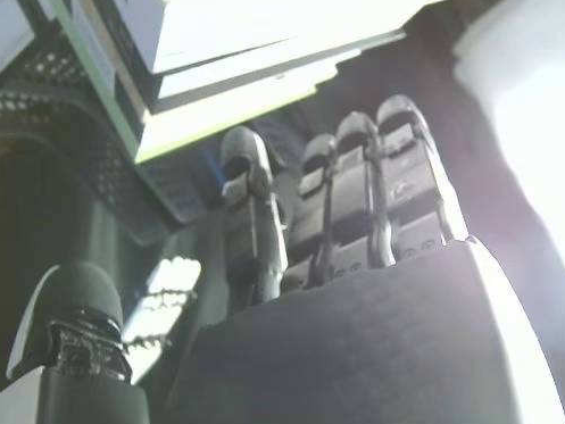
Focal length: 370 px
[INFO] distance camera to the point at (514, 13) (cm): 63.6
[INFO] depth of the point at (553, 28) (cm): 59.4
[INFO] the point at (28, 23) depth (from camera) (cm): 40.2
